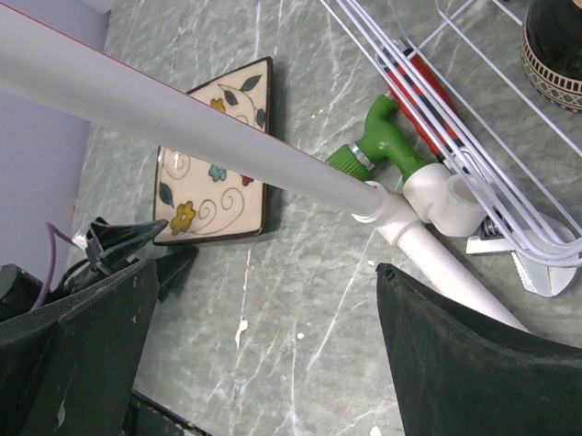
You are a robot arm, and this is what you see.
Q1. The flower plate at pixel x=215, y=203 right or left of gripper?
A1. left

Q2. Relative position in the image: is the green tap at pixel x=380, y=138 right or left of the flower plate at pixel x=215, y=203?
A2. right

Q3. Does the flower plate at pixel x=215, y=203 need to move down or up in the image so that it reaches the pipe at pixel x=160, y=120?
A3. up

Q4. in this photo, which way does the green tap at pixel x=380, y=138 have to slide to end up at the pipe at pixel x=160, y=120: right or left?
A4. left

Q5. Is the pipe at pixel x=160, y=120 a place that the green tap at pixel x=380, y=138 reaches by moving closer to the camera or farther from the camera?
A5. closer

